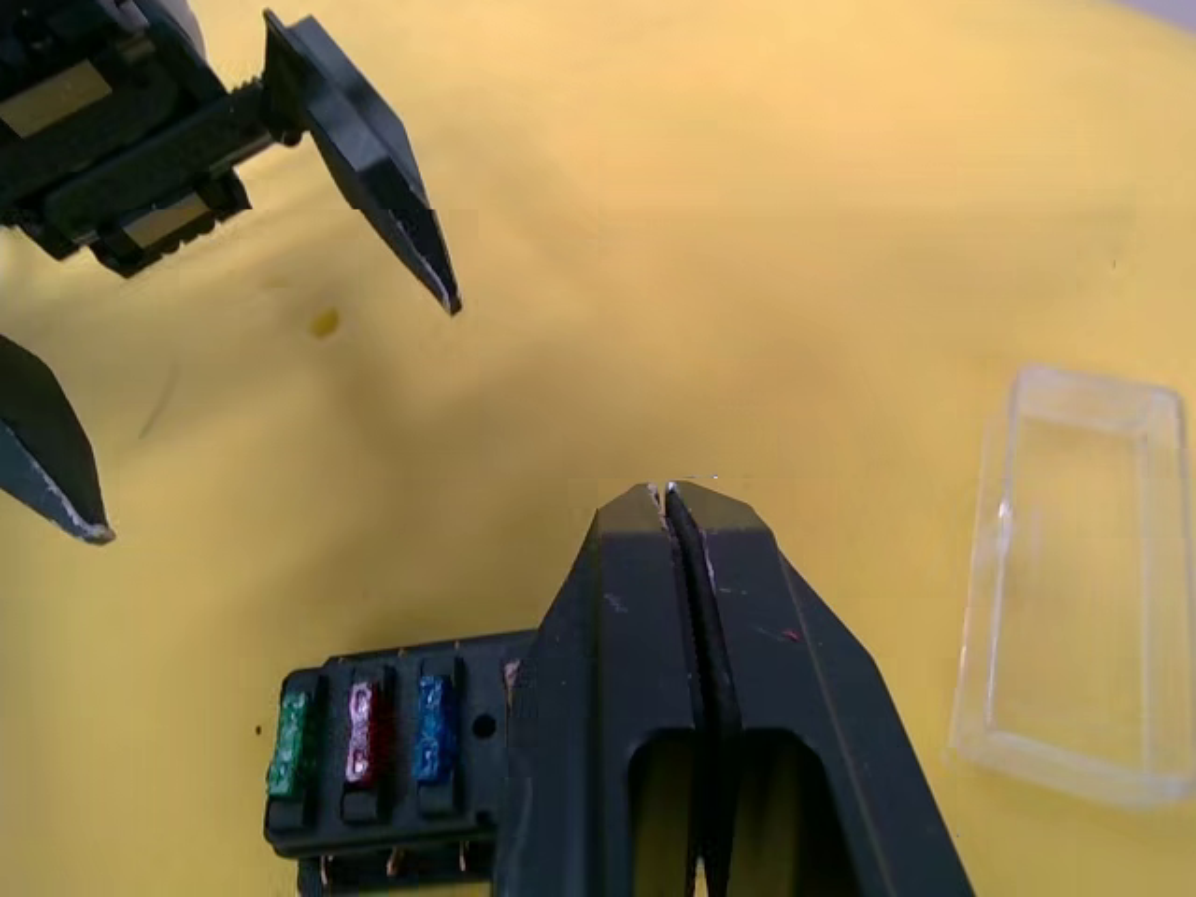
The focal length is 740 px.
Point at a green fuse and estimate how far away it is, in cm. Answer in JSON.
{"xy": [284, 780], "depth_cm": 14.0}
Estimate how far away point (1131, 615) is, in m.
0.157
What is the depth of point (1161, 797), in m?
0.140
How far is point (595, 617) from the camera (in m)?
0.069
